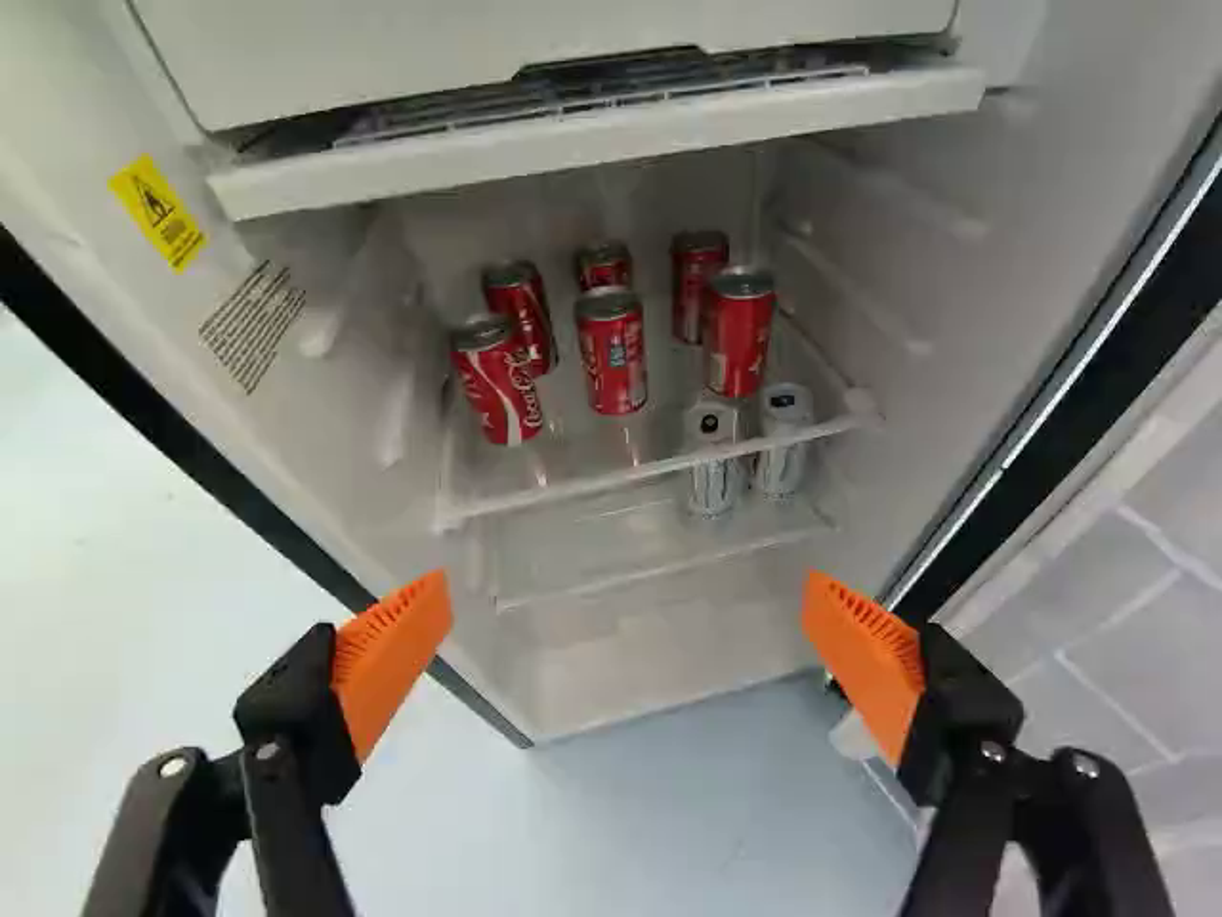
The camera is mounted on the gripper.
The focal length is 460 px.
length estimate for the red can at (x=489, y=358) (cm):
11
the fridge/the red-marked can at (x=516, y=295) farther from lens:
red-marked can
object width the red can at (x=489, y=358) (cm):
5
